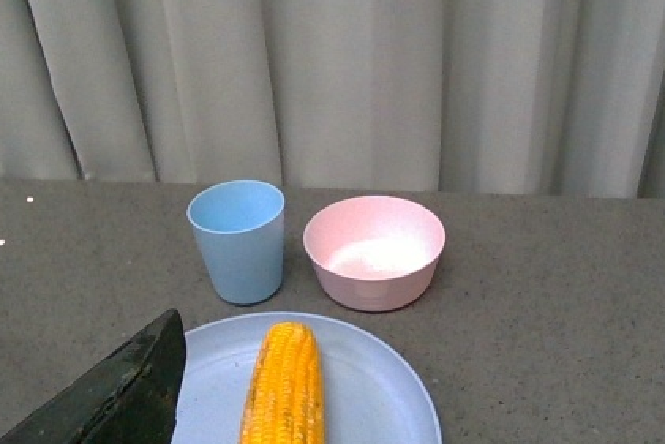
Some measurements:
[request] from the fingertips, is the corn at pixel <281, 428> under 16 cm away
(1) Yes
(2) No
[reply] (2)
